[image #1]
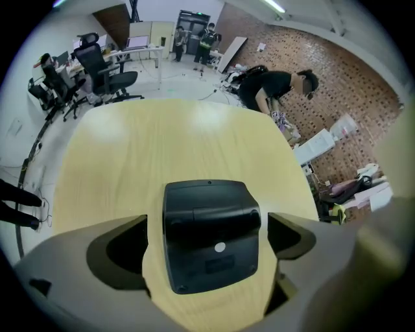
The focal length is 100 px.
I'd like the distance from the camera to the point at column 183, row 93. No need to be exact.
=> About 1503 mm.
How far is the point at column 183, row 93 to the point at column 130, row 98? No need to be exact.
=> About 913 mm.
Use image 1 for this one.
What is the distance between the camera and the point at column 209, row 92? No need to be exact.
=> About 1769 mm.
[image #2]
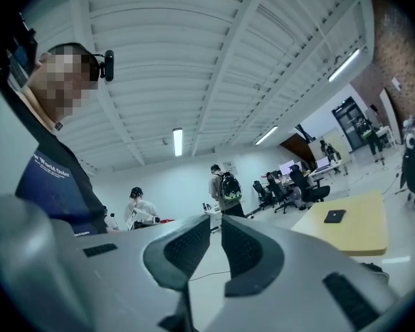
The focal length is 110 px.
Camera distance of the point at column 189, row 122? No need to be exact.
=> About 2478 mm.
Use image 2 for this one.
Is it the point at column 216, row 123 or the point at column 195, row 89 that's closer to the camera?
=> The point at column 195, row 89.
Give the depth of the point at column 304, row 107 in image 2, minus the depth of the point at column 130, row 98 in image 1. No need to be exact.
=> 1652 mm.
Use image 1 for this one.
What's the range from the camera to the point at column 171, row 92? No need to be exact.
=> About 1425 mm.
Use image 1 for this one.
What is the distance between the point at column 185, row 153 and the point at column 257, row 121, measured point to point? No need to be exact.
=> About 251 mm.
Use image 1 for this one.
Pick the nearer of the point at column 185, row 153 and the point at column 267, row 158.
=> The point at column 185, row 153.
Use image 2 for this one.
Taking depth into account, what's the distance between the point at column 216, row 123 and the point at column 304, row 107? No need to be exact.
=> About 3147 mm.
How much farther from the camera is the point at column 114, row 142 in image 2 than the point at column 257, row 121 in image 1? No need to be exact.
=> 1905 mm.
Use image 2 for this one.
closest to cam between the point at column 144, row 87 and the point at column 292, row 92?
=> The point at column 144, row 87.
